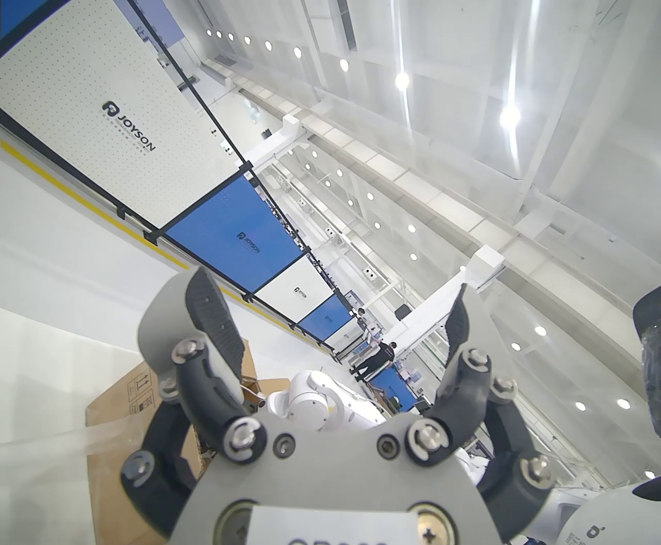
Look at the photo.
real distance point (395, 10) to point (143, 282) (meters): 9.5
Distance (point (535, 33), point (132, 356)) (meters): 8.4
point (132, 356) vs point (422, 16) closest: point (132, 356)
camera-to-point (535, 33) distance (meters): 4.7
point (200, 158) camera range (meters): 2.1
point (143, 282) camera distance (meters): 1.8
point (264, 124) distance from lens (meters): 12.3
